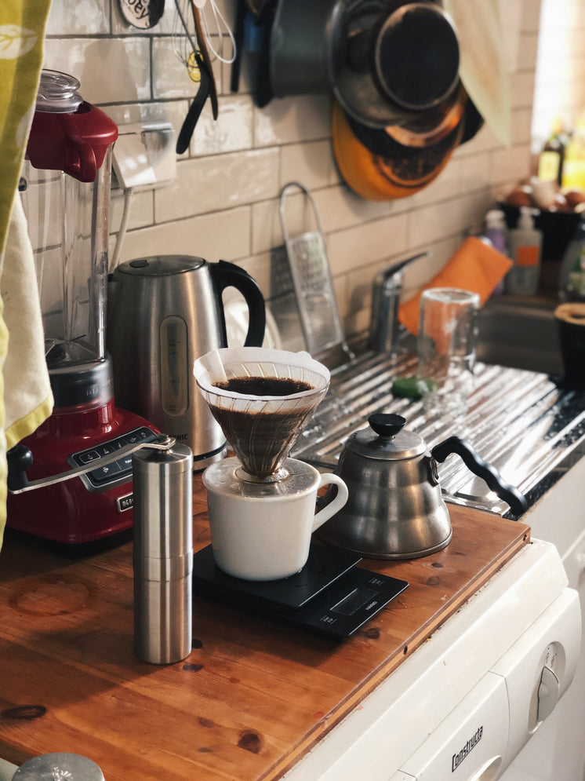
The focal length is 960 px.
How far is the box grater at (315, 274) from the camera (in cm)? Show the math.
Edge pixels: (288, 182), (334, 368)
Physical size ~ 37.4 cm
Size in pixels = sqrt((334 - 288)**2 + (368 - 182)**2) = 192 px
Distance = focal length * physical size / size in pixels = 960 * 37.4 / 192 = 187.0 cm
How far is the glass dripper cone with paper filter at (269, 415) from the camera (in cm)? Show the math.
Edge pixels: (193, 375), (330, 375)
Physical size ~ 13.5 cm
Size in pixels = 330 - 193 = 137 px
Distance = focal length * physical size / size in pixels = 960 * 13.5 / 137 = 94.6 cm
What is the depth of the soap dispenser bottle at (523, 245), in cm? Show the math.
Edge pixels: (526, 206), (520, 295)
Physical size ~ 22.8 cm
Size in pixels = sqrt((526 - 520)**2 + (295 - 206)**2) = 89 px
Distance = focal length * physical size / size in pixels = 960 * 22.8 / 89 = 245.9 cm
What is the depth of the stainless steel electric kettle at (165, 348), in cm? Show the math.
Edge pixels: (193, 256), (194, 469)
Physical size ~ 27.9 cm
Size in pixels = sqrt((194 - 193)**2 + (469 - 256)**2) = 213 px
Distance = focal length * physical size / size in pixels = 960 * 27.9 / 213 = 125.7 cm
